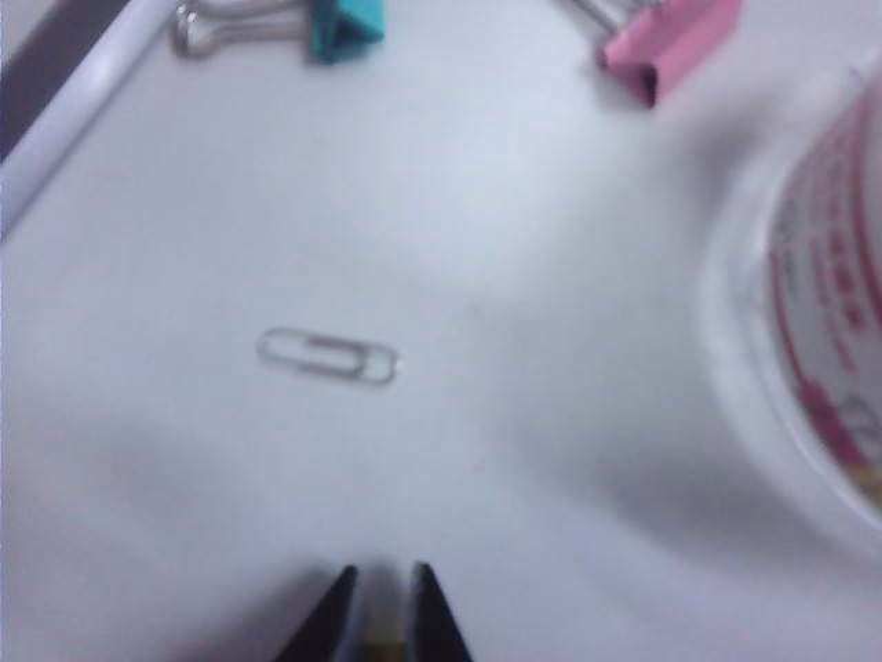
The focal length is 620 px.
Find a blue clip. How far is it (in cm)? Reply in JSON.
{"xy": [347, 26], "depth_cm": 13.2}
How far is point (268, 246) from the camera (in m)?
0.130
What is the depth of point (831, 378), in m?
0.090
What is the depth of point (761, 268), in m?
0.113
